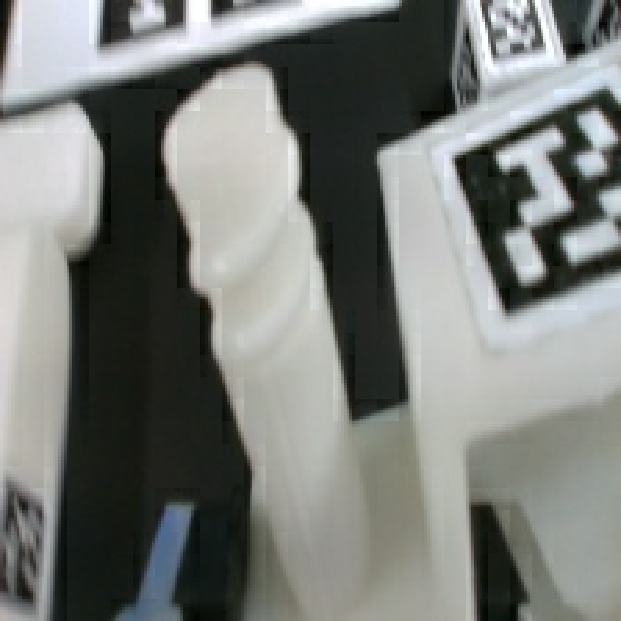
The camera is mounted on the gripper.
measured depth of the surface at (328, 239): 7.4 inches
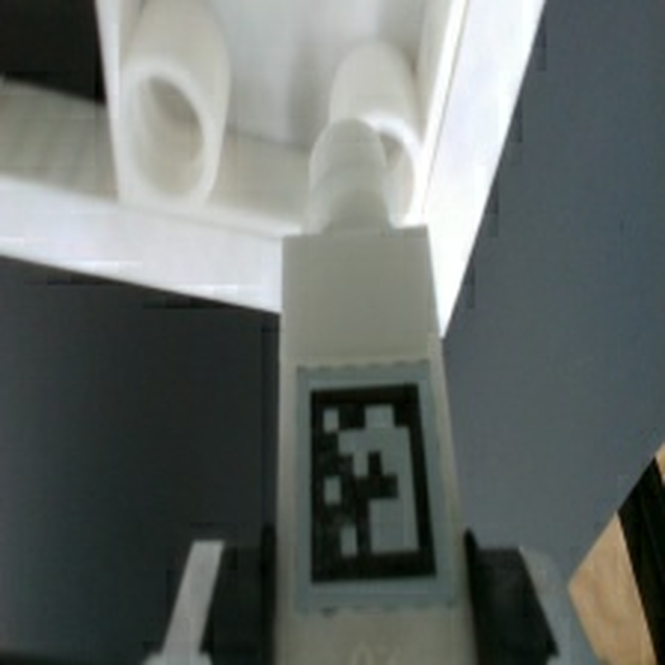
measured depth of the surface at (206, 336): 9.0 inches
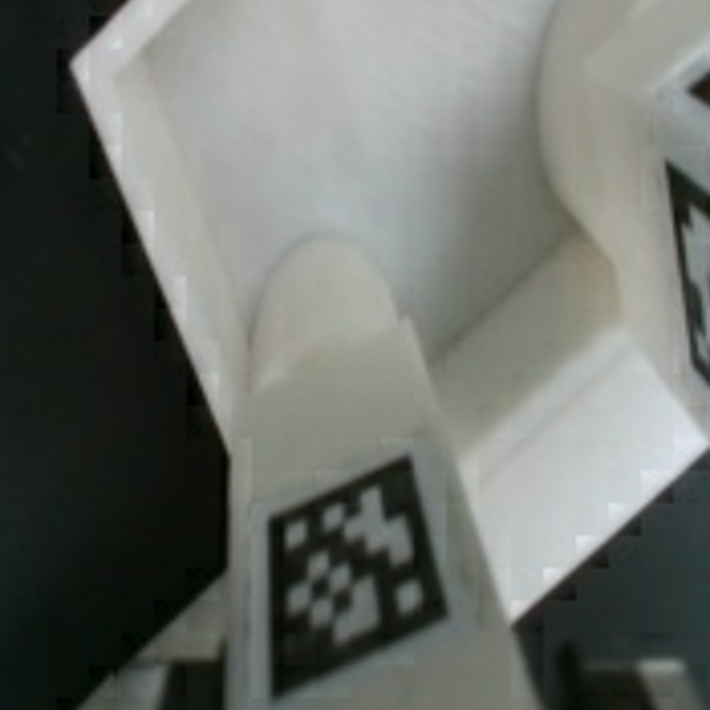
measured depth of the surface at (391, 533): 3.0 inches
